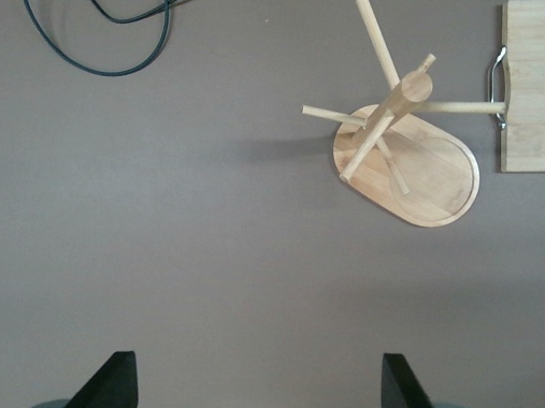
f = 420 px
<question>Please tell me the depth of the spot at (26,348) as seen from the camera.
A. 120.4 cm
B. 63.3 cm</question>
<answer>B. 63.3 cm</answer>
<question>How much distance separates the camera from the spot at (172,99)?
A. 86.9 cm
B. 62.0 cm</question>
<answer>B. 62.0 cm</answer>
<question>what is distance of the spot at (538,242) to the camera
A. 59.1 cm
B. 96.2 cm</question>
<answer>A. 59.1 cm</answer>
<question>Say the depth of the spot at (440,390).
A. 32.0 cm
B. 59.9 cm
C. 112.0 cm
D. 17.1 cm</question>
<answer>B. 59.9 cm</answer>
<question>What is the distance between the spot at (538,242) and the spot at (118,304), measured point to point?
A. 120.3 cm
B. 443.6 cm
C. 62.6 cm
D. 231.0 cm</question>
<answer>C. 62.6 cm</answer>
